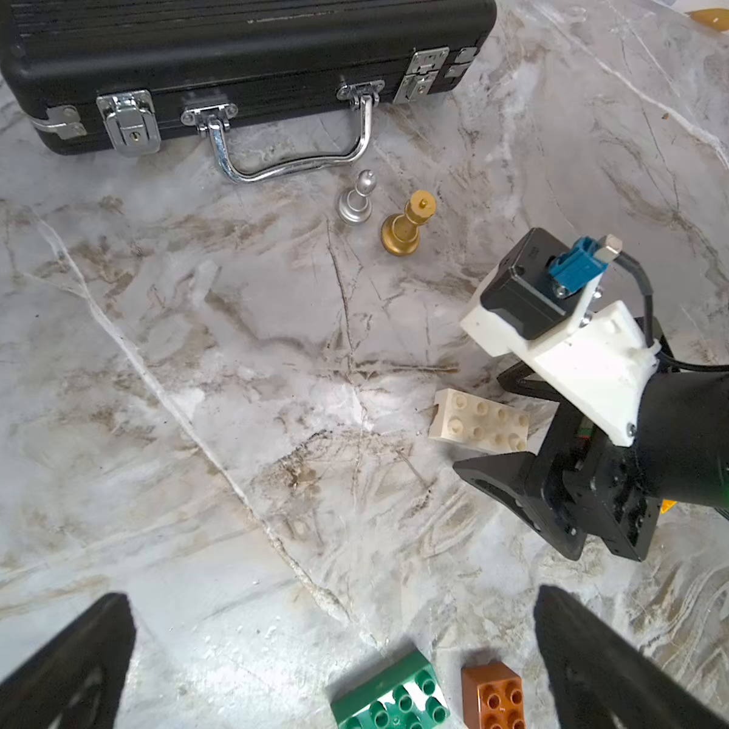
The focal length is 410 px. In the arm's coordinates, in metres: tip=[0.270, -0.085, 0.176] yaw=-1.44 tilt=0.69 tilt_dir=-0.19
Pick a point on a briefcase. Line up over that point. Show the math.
Briefcase: pixel (236, 51)
Going straight down, the gripper lands at: (265, 515)
Gap right in the image ≈ -0.029 m
Gap up in the image ≈ 0.240 m
Image right, in the arm's axes = (cos(yaw), sin(yaw)) = (cos(-1.44), sin(-1.44)) = (0.130, -0.991)
Image up, in the arm's axes = (-sin(yaw), cos(yaw)) = (0.991, 0.130)
Move = gap right · image right + gap up · image up = -0.029 · (0.130, -0.991) + 0.240 · (0.991, 0.130) = (0.234, 0.060) m
Target = tip + move = (0.270, -0.085) + (0.234, 0.060) = (0.504, -0.025) m
Length of the move = √(0.234² + 0.060²) = 0.242 m
Lined up already (within 0.02 m)? 0.242 ≥ 0.02, so no
